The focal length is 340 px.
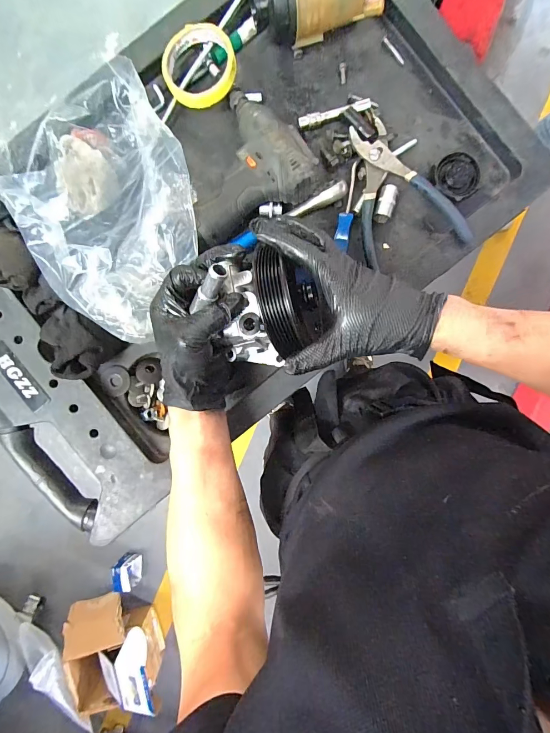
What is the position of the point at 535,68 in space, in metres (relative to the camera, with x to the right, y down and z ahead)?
(1.024, -1.171, 1.345)

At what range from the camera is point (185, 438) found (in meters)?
0.347

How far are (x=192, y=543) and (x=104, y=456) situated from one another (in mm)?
176

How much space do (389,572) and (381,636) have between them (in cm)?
3.4

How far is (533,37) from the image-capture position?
133.8 centimetres

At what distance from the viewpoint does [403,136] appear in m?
0.445

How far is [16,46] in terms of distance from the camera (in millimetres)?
1395

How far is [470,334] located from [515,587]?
187 mm

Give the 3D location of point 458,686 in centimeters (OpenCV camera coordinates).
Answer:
(7.4, 13.0, 13.9)

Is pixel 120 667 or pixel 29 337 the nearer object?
pixel 29 337

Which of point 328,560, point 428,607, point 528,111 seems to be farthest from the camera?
point 528,111

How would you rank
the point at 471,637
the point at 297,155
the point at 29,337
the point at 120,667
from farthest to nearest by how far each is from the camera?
the point at 120,667 > the point at 29,337 > the point at 297,155 > the point at 471,637

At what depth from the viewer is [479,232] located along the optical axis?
415 mm

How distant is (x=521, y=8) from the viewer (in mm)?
1301

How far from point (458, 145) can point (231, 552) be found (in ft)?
1.803

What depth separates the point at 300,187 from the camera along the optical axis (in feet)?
1.305

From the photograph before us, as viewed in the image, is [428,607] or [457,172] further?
[457,172]

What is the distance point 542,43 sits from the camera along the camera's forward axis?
4.384ft

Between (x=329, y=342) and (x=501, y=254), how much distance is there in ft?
4.693

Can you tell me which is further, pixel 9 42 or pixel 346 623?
pixel 9 42

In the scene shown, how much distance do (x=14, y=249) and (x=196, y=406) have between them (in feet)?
1.013

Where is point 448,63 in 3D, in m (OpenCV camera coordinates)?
(0.215, -0.378, 0.426)

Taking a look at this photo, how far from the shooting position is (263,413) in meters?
0.428
